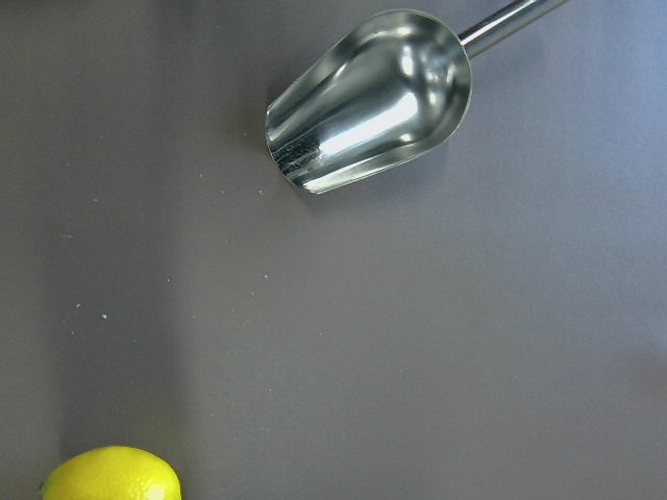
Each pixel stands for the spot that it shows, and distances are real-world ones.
The distance separating the point at (113, 76) and the point at (130, 103) is roughly 2.2 centimeters.
Looking through the camera, the point at (89, 159) is about 33.6 centimeters away.
A string stretched from the point at (62, 311) to the point at (419, 415) would measure 27.7 centimeters.
Looking through the camera, the point at (130, 103) is about 33.7 centimeters away.
Measured from the camera, the point at (113, 76) is 33.5 centimeters away.
The distance from the camera to the point at (451, 158) is 37.1 centimeters.
